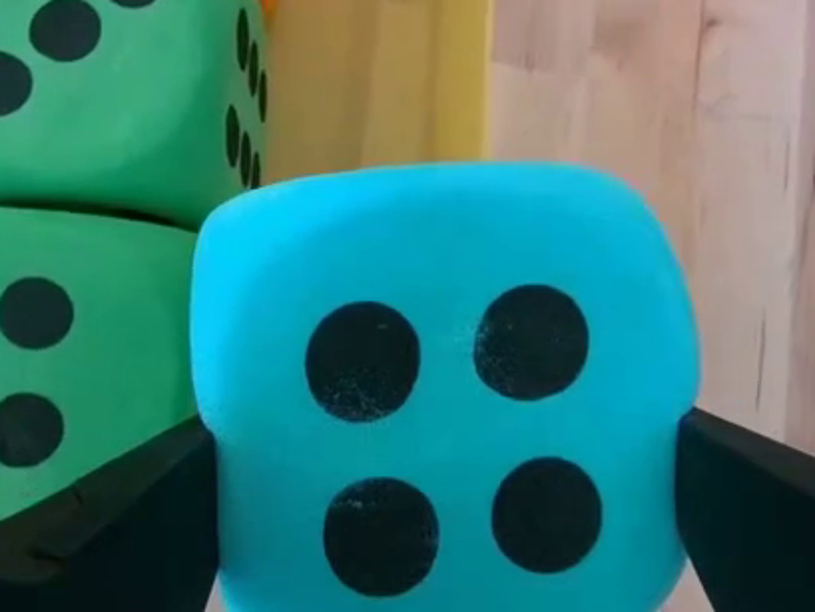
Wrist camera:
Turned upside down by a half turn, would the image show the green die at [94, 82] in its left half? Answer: No
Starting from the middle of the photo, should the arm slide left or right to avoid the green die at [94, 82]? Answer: Right
